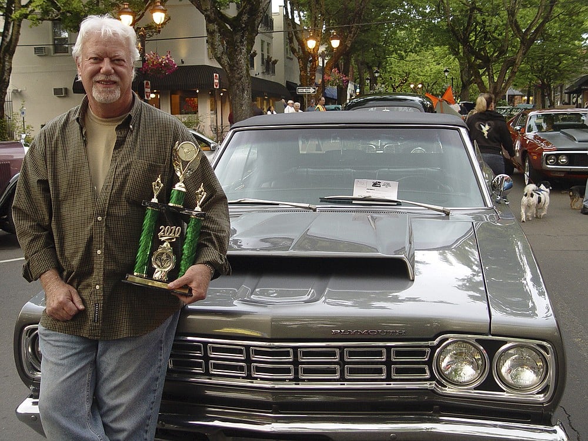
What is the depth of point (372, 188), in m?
3.719
